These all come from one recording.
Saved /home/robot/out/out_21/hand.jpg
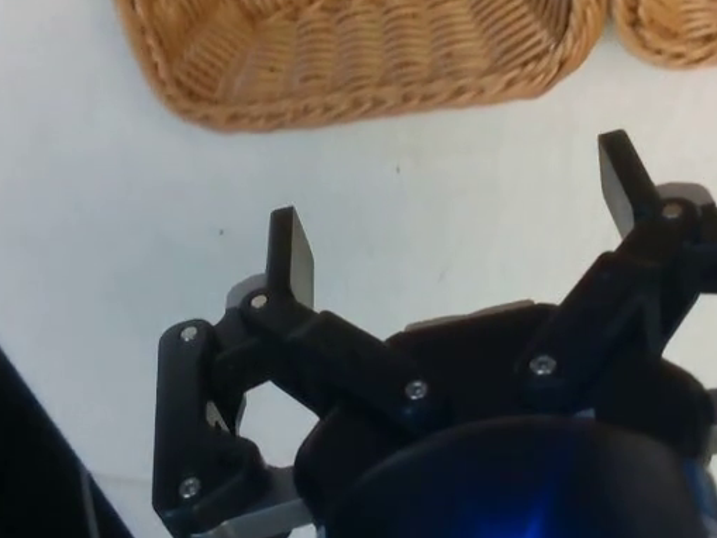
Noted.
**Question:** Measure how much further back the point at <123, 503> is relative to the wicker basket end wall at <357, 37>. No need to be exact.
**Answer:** Around 29 centimetres deeper.

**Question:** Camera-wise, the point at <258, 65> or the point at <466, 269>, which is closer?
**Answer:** It looks like the point at <258, 65> is nearer.

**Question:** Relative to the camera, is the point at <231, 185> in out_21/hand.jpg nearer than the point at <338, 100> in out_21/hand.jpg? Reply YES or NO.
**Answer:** NO

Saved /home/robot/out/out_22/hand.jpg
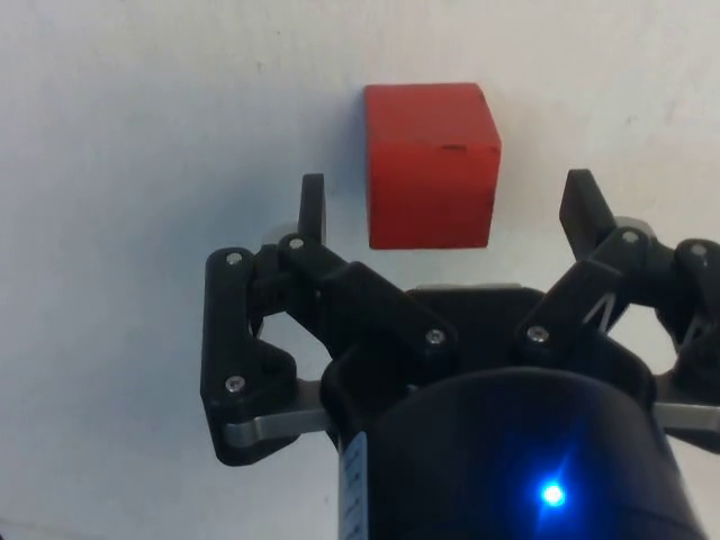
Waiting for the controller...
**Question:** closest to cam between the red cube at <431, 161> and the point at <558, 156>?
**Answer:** The nearer one is the red cube at <431, 161>.

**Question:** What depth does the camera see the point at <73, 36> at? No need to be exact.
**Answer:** It's about 27 centimetres away.

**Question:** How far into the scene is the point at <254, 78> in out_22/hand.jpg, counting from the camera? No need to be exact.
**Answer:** It's roughly 28 centimetres from the lens.

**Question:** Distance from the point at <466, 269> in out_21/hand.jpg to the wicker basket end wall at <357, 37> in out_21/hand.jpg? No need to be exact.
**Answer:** Estimated: 18 centimetres.

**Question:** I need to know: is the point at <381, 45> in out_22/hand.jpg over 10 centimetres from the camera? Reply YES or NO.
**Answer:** YES

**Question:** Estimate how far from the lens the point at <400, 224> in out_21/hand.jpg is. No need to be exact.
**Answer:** 51 centimetres from the camera.

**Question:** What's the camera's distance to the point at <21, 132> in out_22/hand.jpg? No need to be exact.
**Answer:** The point at <21, 132> in out_22/hand.jpg sits about 30 centimetres away.

